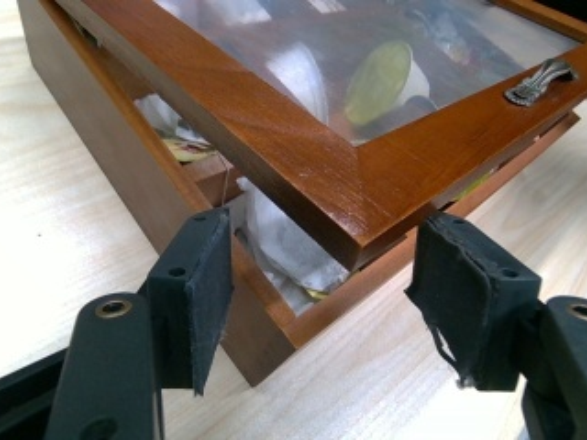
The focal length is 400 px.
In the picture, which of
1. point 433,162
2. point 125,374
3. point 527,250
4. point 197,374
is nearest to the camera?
point 125,374

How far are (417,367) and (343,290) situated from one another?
7.7 centimetres

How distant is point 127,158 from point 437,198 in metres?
0.114

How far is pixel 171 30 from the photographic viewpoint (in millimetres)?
127

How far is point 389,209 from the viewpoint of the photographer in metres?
0.081

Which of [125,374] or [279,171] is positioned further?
[279,171]

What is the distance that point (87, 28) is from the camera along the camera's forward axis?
14.7cm

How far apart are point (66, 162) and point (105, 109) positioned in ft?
0.150

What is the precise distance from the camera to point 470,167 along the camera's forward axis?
9.7 cm

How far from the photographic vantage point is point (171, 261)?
0.251 ft

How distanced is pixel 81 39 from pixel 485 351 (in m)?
0.170

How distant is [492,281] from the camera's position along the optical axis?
2.78 inches

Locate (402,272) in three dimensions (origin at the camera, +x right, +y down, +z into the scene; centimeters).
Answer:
(5.5, 2.7, 20.3)

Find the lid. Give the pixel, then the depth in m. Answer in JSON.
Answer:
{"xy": [270, 138], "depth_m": 0.090}

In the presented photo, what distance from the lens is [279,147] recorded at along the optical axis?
88mm

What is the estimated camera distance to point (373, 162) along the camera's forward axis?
0.301 feet

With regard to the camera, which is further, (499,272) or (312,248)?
(312,248)

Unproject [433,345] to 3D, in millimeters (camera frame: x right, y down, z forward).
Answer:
(65, 58, 184)
